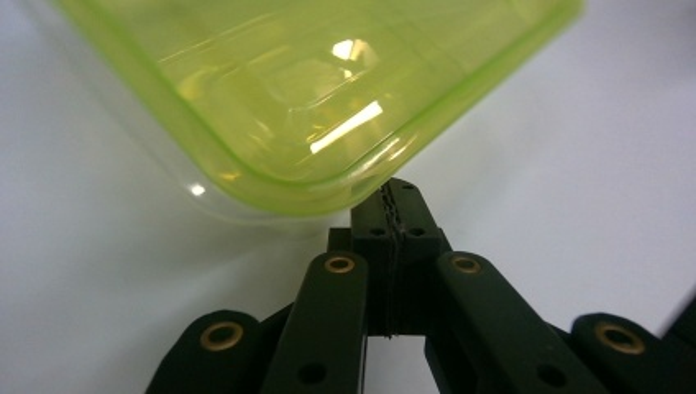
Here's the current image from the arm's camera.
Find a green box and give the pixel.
(x=329, y=99)

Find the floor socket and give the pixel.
Not visible

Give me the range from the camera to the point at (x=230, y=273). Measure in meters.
0.098

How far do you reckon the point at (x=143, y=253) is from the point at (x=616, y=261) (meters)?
0.177

